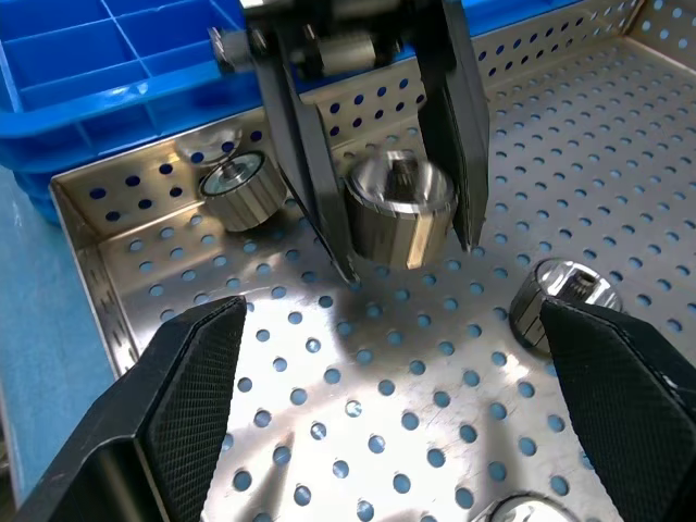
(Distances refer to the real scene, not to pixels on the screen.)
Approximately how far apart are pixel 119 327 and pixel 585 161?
0.834 ft

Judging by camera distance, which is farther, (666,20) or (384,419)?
(666,20)

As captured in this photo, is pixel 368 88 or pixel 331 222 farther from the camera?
pixel 368 88

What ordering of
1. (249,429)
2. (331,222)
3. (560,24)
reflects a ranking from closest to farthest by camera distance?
(331,222), (249,429), (560,24)

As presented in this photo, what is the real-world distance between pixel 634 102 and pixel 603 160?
0.07m

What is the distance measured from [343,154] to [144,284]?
0.408 feet

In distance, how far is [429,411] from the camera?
0.16 metres

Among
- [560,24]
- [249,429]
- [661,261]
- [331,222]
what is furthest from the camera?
[560,24]

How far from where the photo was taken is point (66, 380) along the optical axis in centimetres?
15.6

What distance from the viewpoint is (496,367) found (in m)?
0.17

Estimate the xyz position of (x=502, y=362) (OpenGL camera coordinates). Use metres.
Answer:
(0.064, -0.040, -0.172)

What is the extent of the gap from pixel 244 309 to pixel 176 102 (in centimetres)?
12.2

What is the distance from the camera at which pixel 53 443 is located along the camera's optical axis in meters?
0.14

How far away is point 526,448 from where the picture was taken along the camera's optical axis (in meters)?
0.15

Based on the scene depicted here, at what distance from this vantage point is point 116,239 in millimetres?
201

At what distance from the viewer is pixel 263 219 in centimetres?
19.3

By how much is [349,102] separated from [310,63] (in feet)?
0.28

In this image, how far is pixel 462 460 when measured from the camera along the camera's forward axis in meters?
0.15

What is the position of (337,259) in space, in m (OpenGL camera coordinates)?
(-0.002, 0.002, -0.128)

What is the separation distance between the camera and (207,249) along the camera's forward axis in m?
0.20

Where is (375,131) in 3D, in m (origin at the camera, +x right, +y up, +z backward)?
(0.018, 0.079, -0.251)

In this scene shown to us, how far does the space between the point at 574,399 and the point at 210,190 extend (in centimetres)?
16.3

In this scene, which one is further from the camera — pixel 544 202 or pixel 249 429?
pixel 544 202
